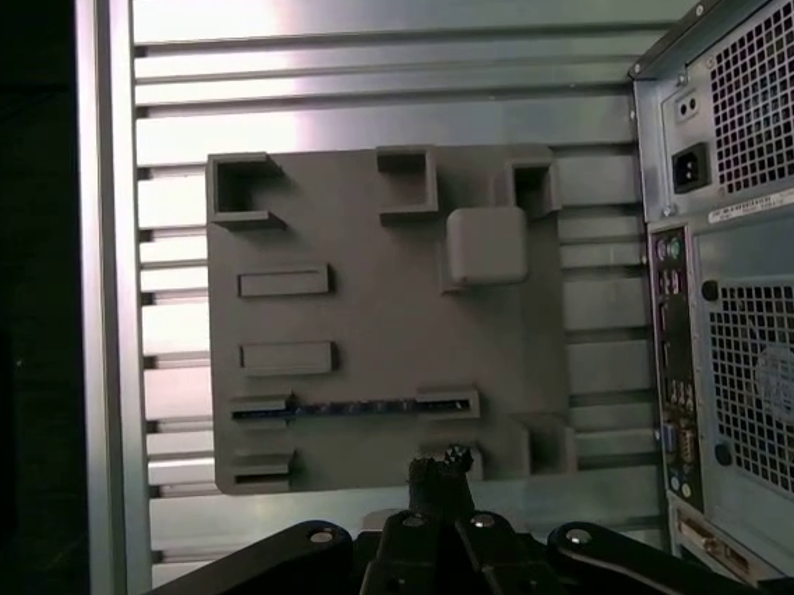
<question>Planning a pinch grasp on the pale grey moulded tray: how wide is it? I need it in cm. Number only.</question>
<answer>21.8</answer>
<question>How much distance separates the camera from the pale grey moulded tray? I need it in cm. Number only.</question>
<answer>33.9</answer>
